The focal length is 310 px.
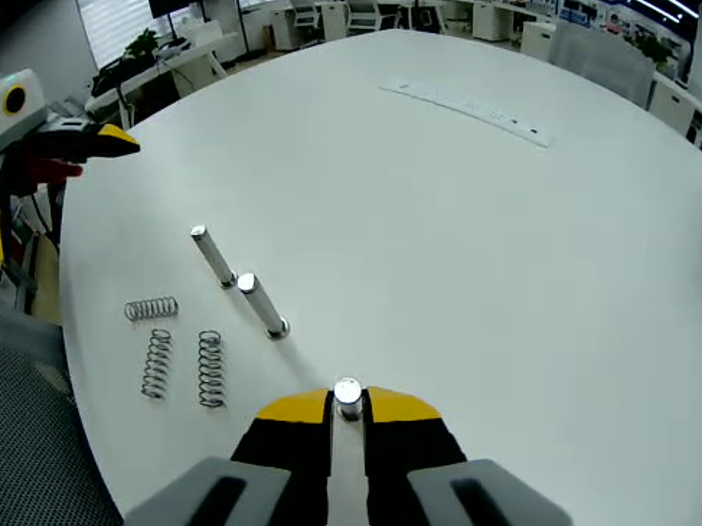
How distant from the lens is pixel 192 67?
207.7 cm

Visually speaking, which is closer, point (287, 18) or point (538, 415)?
point (538, 415)

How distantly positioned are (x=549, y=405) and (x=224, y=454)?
20.3 centimetres

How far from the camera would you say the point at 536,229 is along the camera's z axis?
0.234 m

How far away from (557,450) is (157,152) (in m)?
0.611

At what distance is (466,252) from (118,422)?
0.304 m

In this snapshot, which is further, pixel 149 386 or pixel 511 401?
pixel 149 386

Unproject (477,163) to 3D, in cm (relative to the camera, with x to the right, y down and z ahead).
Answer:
(13.9, -10.8, 29.9)

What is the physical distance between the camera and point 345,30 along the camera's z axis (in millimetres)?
2876

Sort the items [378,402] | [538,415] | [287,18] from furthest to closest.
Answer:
[287,18]
[538,415]
[378,402]

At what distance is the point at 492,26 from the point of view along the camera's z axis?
3.425 metres

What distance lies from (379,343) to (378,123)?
29.9 centimetres

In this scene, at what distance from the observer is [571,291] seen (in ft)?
0.630

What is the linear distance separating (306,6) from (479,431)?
4.629m

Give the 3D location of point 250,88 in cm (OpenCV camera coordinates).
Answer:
(-21.6, -37.0, 54.5)

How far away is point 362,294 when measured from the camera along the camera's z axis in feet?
0.702

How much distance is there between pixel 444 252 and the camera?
0.752 feet

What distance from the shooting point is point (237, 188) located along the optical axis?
30.9 centimetres

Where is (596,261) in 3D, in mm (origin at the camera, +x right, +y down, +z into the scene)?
(217, 2, 205)

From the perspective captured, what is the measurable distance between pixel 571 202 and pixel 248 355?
1.079ft

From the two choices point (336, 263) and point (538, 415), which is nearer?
point (538, 415)

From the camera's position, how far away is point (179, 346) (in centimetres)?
19.7

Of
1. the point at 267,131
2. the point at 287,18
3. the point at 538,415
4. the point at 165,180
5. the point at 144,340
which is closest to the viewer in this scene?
the point at 538,415
